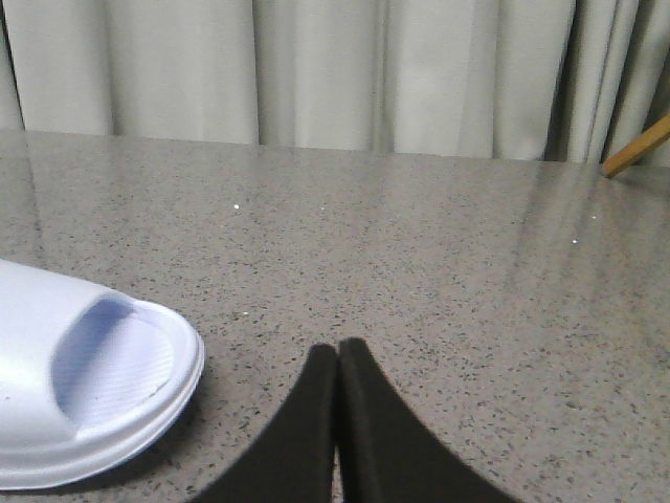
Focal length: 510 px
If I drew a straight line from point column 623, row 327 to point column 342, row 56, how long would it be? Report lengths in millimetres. That's roughly 416 millimetres.
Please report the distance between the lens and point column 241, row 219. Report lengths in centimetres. 40.9 centimetres, roughly.
